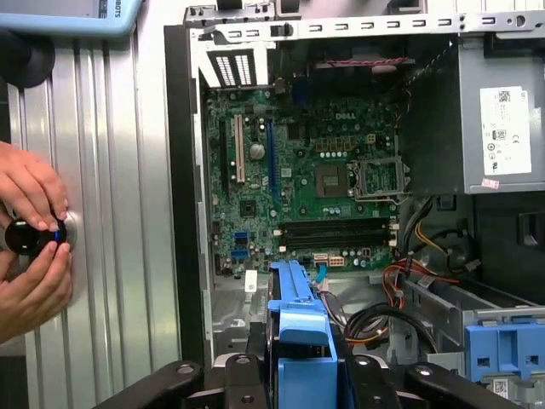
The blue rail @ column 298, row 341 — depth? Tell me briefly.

The blue rail @ column 298, row 341 appears at a camera distance of 4.7 inches.

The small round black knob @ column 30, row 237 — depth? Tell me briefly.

The small round black knob @ column 30, row 237 appears at a camera distance of 16.2 inches.

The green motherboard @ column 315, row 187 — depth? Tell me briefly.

The green motherboard @ column 315, row 187 appears at a camera distance of 17.3 inches.

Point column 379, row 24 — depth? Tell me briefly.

Point column 379, row 24 appears at a camera distance of 11.1 inches.

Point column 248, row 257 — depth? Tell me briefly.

Point column 248, row 257 appears at a camera distance of 17.3 inches.

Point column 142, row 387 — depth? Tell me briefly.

Point column 142, row 387 appears at a camera distance of 3.7 inches.

